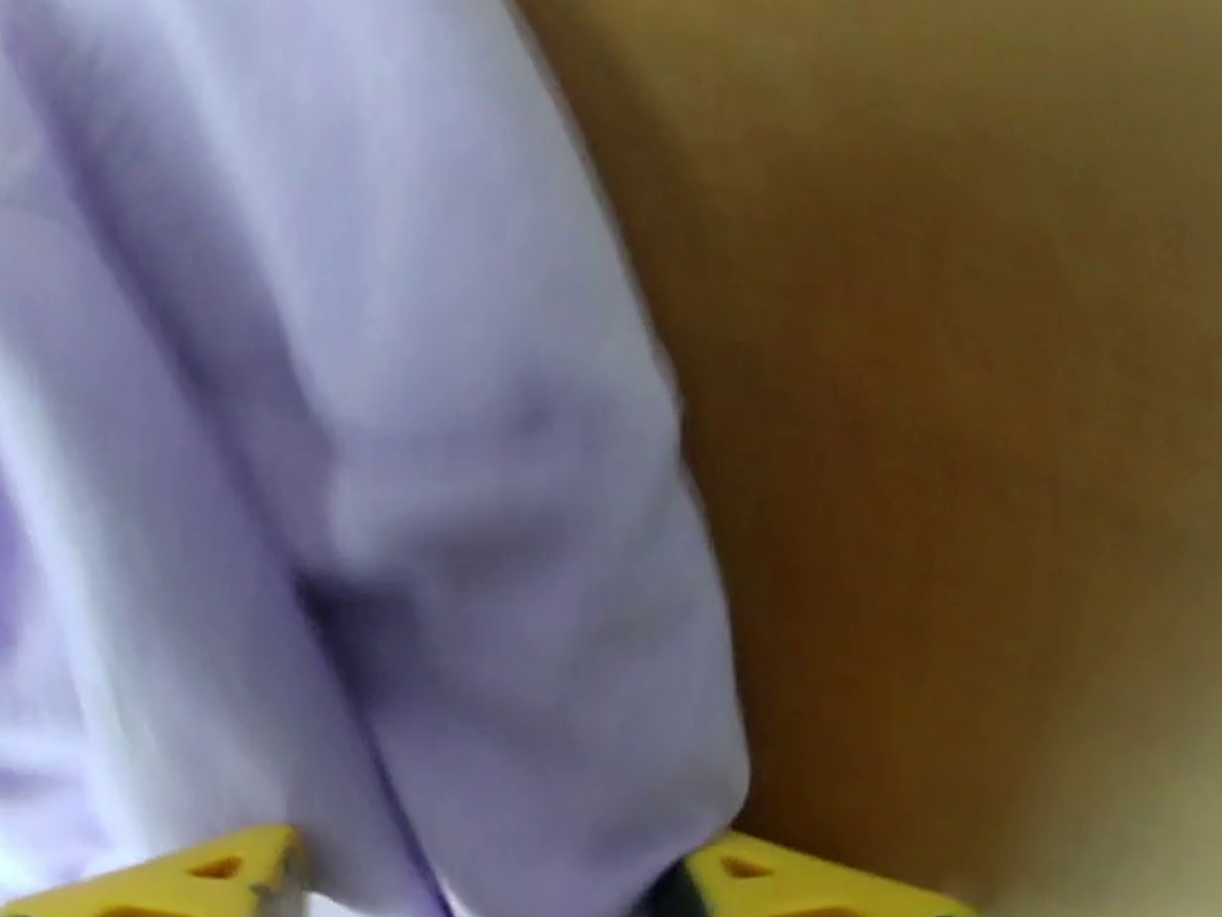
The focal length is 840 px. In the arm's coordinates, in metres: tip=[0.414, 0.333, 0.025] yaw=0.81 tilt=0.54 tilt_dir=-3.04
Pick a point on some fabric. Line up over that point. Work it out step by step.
Fabric: pixel (207, 424)
Going straight down, the gripper lands at: (525, 839)
Gap right in the picture ≈ -0.038 m
Gap up in the picture ≈ 0.048 m
Picture right, in the arm's axes = (cos(yaw), sin(yaw)) = (cos(0.81), sin(0.81)) = (0.689, 0.724)
Picture up, in the arm's axes = (-sin(yaw), cos(yaw)) = (-0.724, 0.689)
Move = gap right × picture right + gap up × picture up = -0.038 × (0.689, 0.724) + 0.048 × (-0.724, 0.689) = (-0.061, 0.006) m
Target = tip + move = (0.414, 0.333) + (-0.061, 0.006) = (0.353, 0.339) m
Length of the move = √((-0.061)² + 0.006²) = 0.061 m
Already lined up (within 0.02 m)? 0.061 ≥ 0.02, so no
